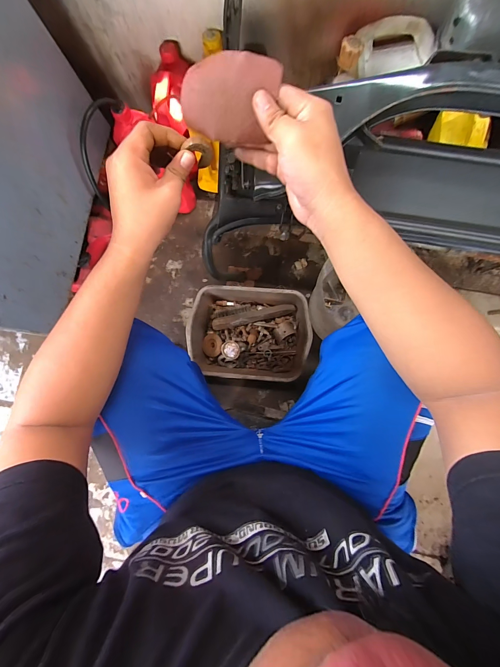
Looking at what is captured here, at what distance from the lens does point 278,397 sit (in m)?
0.882

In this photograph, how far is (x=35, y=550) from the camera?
0.714 feet

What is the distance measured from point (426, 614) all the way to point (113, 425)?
1.247ft

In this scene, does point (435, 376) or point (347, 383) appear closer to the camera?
point (435, 376)

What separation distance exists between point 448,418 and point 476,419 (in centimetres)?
2.7

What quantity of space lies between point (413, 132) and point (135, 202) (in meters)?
0.708

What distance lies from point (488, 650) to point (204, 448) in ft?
1.148

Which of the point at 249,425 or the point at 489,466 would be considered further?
the point at 249,425

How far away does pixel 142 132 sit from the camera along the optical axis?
11.40 inches

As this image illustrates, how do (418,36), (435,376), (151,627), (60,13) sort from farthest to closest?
(60,13), (418,36), (435,376), (151,627)

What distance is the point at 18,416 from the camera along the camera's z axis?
1.047 ft

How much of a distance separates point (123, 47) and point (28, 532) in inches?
42.02

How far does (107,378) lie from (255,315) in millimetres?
521

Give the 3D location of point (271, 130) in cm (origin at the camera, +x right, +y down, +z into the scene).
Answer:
(2.1, -19.8, 27.2)

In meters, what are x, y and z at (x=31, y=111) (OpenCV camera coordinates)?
(-0.458, -0.465, 0.583)

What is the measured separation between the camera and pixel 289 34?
2.110 ft

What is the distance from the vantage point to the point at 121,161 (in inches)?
11.20

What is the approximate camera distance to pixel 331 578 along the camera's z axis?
22.7 centimetres

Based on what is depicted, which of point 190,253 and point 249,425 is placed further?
point 190,253

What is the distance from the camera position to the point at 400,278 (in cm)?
27.0

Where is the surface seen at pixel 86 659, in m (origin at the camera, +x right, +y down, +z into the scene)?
(-0.097, 0.193, 0.165)

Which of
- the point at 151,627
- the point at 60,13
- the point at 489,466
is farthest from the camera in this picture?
the point at 60,13

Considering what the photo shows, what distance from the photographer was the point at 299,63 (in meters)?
0.699
